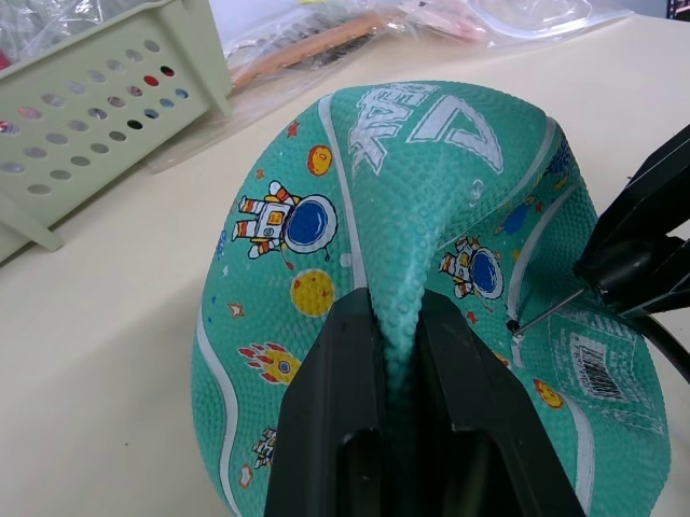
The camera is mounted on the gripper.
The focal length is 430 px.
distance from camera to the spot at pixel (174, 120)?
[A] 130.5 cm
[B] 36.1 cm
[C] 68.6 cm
B
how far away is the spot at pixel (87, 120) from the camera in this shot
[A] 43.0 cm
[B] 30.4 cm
B
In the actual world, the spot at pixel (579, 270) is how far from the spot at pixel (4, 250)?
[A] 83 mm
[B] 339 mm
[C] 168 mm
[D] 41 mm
B
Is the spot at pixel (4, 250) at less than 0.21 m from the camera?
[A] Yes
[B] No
B
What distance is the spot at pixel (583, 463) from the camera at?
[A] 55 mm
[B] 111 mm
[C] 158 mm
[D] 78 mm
B
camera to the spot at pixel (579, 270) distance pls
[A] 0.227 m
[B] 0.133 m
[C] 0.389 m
B
